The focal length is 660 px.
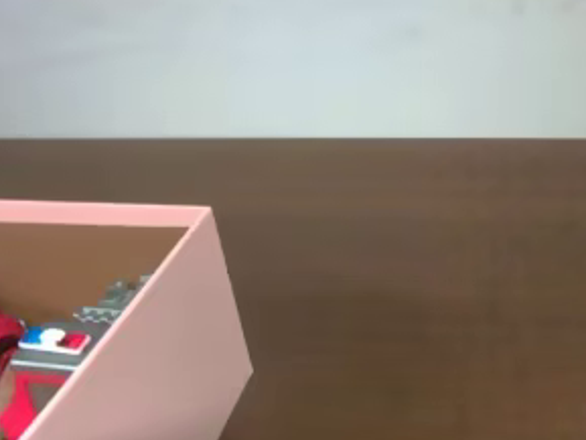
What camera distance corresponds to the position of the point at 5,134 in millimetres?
745

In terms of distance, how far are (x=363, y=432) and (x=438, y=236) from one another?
0.186 meters

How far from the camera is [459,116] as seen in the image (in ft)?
1.973

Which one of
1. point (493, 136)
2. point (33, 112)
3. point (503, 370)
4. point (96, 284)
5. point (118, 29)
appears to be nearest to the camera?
point (503, 370)

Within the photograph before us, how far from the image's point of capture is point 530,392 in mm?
322

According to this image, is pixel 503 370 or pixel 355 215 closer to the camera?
pixel 503 370

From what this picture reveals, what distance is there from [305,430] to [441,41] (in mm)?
380

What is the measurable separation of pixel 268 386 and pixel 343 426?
0.053 meters

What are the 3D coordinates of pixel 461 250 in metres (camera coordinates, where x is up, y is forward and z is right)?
(-0.021, 0.444, 0.117)

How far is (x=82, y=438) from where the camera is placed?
0.766 ft

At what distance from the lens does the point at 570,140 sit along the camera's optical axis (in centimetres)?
56.9

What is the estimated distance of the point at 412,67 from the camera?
59.2 centimetres

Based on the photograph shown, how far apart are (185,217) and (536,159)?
34.8cm

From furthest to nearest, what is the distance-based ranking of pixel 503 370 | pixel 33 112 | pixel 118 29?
1. pixel 33 112
2. pixel 118 29
3. pixel 503 370

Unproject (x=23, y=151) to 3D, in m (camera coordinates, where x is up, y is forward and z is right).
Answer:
(0.067, 0.708, -0.259)

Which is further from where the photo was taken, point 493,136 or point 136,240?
point 493,136

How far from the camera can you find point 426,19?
1.863ft

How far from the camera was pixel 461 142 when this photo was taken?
0.599 metres

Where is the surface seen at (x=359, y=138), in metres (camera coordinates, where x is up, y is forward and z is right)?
(0.077, 0.632, 0.066)

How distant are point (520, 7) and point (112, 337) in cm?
44.6

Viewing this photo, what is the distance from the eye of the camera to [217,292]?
1.085 ft

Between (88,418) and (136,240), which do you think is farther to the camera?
(136,240)

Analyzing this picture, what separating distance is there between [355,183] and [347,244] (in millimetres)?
93
